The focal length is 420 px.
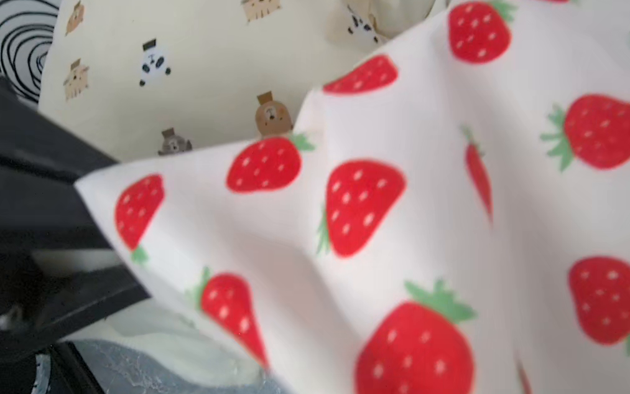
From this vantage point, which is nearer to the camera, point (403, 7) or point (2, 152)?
point (2, 152)

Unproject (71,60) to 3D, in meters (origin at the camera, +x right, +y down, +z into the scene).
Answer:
(-0.196, -0.103, 0.376)

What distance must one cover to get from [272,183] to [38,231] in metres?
0.057

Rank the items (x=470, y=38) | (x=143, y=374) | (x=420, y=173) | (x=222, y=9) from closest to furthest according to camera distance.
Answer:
(x=420, y=173) < (x=470, y=38) < (x=222, y=9) < (x=143, y=374)

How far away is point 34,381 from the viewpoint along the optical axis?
1.257ft

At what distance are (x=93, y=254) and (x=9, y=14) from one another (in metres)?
0.557

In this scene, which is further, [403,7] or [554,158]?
[403,7]

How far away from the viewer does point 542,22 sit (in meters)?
0.106

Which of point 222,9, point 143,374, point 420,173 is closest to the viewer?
point 420,173

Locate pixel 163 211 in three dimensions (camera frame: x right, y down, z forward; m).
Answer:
(-0.033, 0.003, 0.097)

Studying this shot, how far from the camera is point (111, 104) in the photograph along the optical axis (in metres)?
0.346

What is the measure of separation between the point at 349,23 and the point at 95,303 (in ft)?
0.804

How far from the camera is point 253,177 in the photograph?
10.2 cm

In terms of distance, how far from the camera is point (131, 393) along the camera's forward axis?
1.183 ft

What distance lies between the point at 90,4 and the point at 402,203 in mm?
392

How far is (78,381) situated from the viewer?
386 mm

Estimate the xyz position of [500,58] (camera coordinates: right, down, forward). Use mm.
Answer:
(47, -32, 103)

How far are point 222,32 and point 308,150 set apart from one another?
25.0 centimetres

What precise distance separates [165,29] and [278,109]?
0.108 m

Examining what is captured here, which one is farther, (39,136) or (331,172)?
(39,136)

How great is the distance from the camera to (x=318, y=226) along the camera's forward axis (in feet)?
0.290

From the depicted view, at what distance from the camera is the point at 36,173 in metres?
0.111

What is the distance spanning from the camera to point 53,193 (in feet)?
0.362
